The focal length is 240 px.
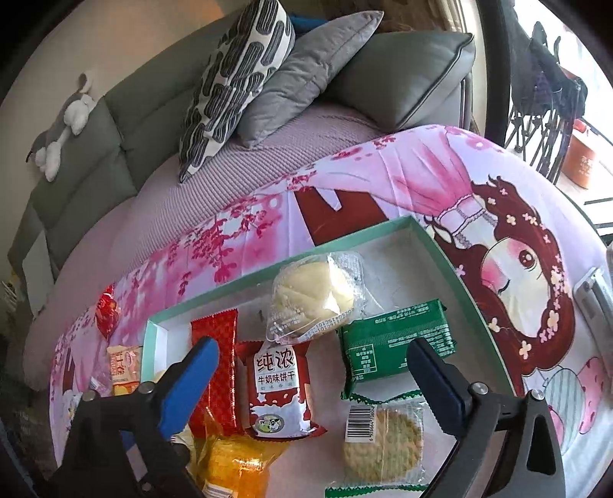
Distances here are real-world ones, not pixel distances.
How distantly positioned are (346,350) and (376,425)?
53 millimetres

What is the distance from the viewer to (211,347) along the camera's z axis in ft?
0.328

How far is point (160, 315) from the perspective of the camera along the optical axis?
0.214 meters

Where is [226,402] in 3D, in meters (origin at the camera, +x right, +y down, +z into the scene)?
(-0.067, 0.106, 0.159)

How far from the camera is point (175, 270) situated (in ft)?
0.924

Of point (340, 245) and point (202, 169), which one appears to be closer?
point (340, 245)

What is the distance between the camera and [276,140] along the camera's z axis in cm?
38.3

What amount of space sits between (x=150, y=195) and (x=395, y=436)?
26.04 inches

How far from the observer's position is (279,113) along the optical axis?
1.220 ft

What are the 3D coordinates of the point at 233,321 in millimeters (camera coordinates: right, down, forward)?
(-70, 47, 204)

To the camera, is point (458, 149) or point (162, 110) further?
point (162, 110)

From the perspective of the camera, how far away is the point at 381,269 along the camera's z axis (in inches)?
7.65

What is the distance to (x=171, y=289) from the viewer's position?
0.265m

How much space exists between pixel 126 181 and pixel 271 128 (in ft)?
2.458

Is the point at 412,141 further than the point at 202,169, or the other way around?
the point at 202,169

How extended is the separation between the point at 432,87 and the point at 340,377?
448mm

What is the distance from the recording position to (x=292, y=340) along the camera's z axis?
0.144 m
